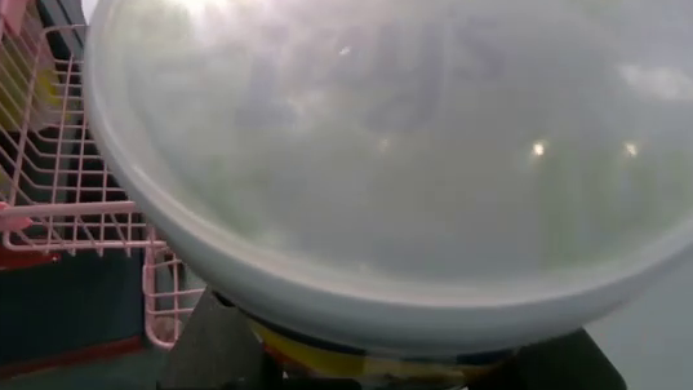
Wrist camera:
Question: How far away does the surface at 1,39 sit from the point where this was shot?
1) 0.214 meters
2) 0.408 meters
Answer: 2

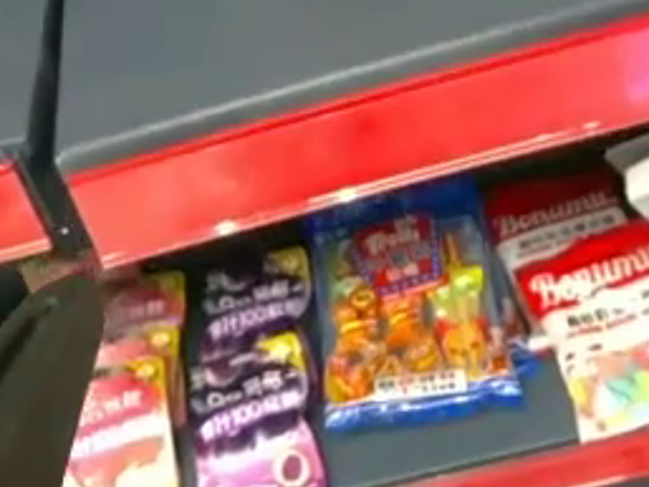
Question: How far away does the surface at 604,430 sit from the point where this was shot?
1) 3.001 meters
2) 1.375 meters
3) 6.548 meters
4) 0.630 meters
Answer: 4

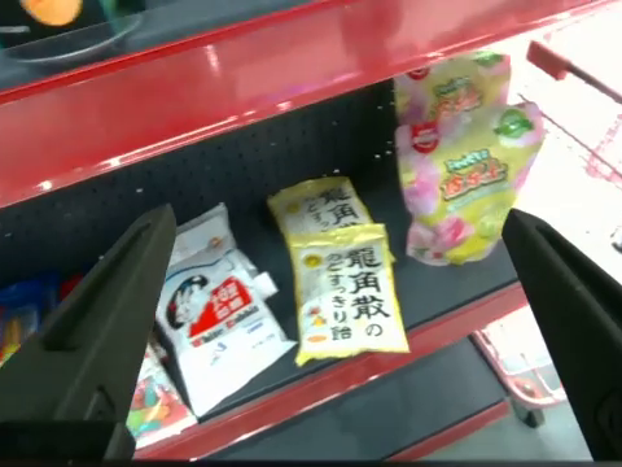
Question: How far away does the surface at 342,231 sit from the point where this was shot?
1) 0.180 meters
2) 0.330 meters
3) 0.605 meters
4) 0.098 meters
Answer: 3

